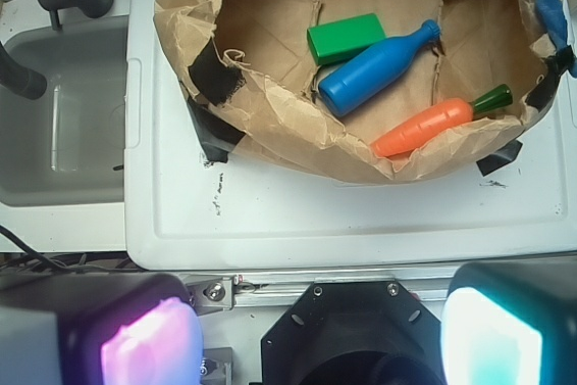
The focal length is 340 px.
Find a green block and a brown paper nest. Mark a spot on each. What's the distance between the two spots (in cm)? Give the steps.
Green block: pixel (346, 36), depth: about 27.4 cm
Brown paper nest: pixel (306, 136), depth: about 17.0 cm
Offset in the image plane: about 9.9 cm
Depth offset = 27.4 - 17.0 = 10.4 cm
Distance = sqrt(offset in the image plane^2 + depth offset^2) = sqrt(9.9^2 + 10.4^2) = 14.4 cm
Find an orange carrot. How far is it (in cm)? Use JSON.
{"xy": [427, 127], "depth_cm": 26.0}
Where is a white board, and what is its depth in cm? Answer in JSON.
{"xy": [336, 218], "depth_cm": 28.6}
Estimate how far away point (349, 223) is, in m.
0.28
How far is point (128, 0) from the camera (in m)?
0.33
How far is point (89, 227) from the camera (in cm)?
30.2
